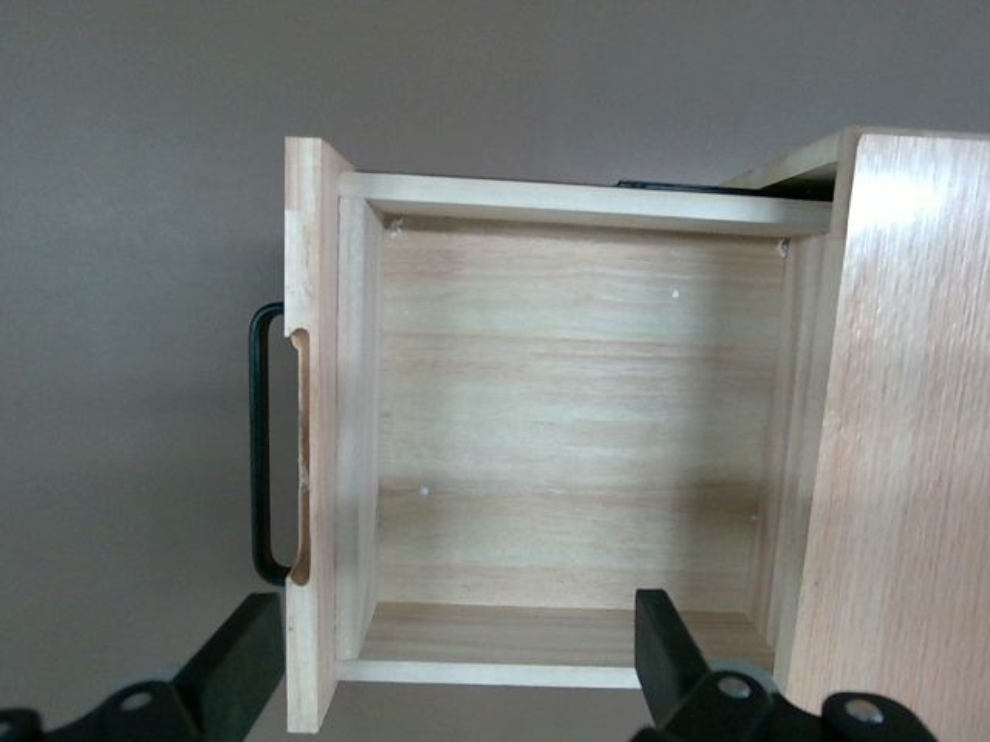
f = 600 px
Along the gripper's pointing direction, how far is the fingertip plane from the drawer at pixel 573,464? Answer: Something like 23.6 centimeters.
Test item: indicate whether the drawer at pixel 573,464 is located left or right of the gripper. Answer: Confirmed: right.
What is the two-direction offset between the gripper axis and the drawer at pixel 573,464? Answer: You'd move 6.3 centimeters right and 4.4 centimeters down.
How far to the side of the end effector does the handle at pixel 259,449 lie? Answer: Looks like 12.4 centimeters left.
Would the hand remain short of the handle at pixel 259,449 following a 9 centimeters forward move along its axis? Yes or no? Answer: Yes.
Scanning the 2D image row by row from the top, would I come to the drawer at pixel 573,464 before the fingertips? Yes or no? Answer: Yes.
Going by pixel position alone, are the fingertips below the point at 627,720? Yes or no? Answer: No.
